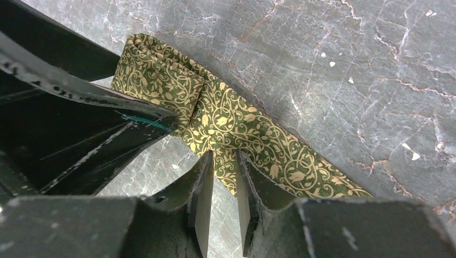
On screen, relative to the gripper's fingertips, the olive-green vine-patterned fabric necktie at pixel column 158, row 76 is higher.
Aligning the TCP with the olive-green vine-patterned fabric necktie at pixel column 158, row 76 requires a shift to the left.
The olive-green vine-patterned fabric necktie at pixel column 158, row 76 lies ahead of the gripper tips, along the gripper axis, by 1.5 inches.
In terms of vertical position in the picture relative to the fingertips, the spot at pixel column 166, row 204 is further down.
